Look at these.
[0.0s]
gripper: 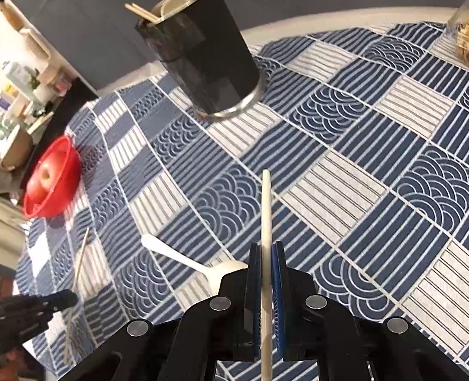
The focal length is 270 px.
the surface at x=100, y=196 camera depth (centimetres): 39
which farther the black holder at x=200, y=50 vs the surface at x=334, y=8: surface at x=334, y=8
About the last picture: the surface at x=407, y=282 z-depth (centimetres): 17
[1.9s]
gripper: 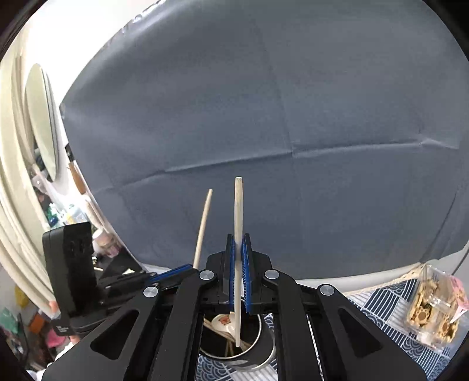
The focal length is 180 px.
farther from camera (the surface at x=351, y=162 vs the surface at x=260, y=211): surface at x=260, y=211
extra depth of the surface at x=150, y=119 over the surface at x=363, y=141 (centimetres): 7
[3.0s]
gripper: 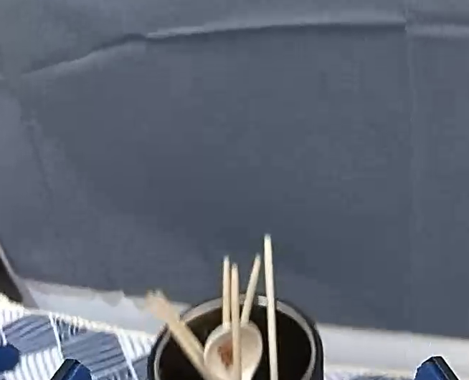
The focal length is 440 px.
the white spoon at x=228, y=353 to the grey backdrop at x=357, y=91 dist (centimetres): 21
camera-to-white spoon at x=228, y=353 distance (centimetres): 28
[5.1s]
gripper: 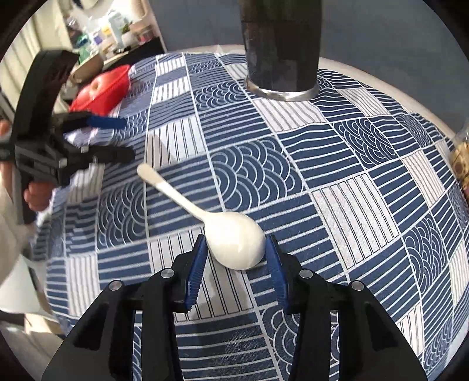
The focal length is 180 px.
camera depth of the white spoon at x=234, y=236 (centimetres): 12
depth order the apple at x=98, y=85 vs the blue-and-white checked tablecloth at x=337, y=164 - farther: apple
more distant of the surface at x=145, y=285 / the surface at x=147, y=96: surface at x=147, y=96
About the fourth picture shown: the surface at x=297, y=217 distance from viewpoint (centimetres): 14
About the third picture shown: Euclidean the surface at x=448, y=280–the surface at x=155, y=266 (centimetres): 32
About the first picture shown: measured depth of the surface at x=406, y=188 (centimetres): 20
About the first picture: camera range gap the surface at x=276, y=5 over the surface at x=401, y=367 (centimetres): 33
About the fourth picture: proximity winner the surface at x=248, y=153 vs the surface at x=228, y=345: surface at x=228, y=345
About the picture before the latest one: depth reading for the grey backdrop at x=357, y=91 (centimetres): 32
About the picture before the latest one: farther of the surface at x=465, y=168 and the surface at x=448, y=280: surface at x=448, y=280
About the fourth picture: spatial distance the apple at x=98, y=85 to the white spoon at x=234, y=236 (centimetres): 38
